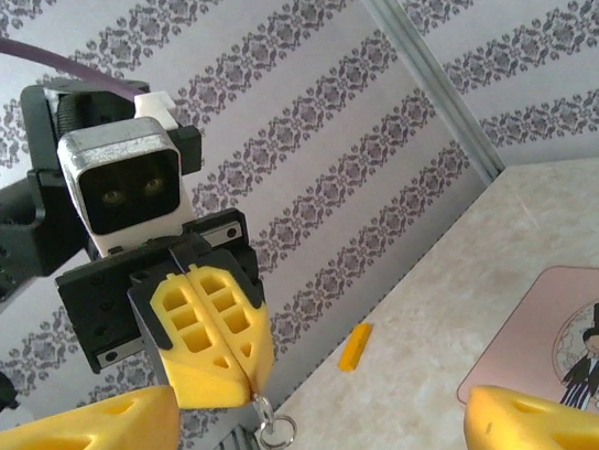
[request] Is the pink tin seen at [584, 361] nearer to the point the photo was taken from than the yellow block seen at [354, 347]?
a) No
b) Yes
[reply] b)
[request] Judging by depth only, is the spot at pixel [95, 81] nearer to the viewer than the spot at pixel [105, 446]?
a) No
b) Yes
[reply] a)
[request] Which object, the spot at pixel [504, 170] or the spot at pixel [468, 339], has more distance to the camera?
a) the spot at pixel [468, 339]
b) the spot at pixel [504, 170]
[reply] b)
